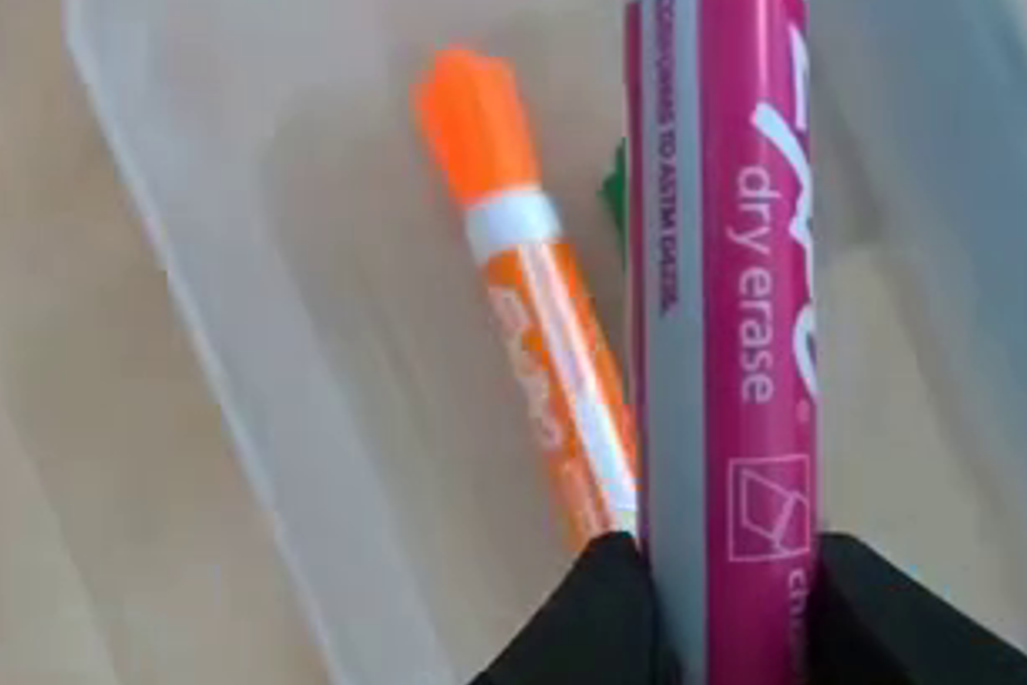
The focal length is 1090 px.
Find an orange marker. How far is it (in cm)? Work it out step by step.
Location: (526, 319)
Edges: (491, 306), (577, 276)
Span in the image = sqrt((577 - 491)^2 + (306 - 276)^2) = 91 px
True span ≈ 1.6 cm
Distance from the camera = focal length * true span / span in the image = 1090 * 1.6 / 91 = 19.2 cm
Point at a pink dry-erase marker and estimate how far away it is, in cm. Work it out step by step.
Location: (720, 319)
Edges: (633, 373), (814, 370)
Span in the image = sqrt((814 - 633)^2 + (373 - 370)^2) = 181 px
True span ≈ 1.6 cm
Distance from the camera = focal length * true span / span in the image = 1090 * 1.6 / 181 = 9.6 cm
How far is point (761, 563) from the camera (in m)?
0.09
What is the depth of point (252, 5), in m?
0.21
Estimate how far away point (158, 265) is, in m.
0.20
